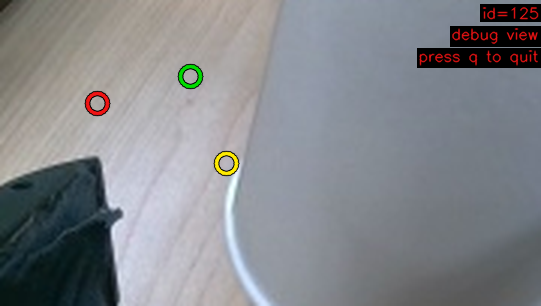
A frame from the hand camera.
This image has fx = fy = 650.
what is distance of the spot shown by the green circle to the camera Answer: roughly 248 millimetres
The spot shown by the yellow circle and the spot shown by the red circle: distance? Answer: roughly 49 millimetres
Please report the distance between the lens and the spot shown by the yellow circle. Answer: roughly 229 millimetres
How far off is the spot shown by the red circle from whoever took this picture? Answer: roughly 235 millimetres
